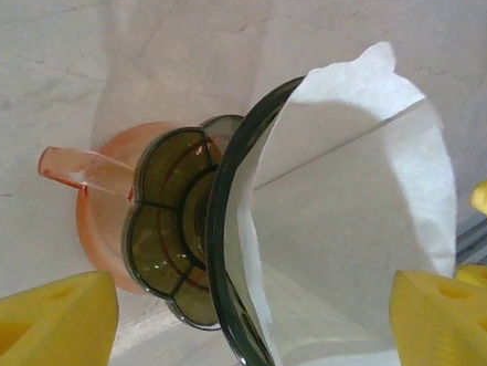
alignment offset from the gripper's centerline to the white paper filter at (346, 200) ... 0.035 meters right, 0.021 meters down
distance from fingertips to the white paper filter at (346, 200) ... 0.076 meters
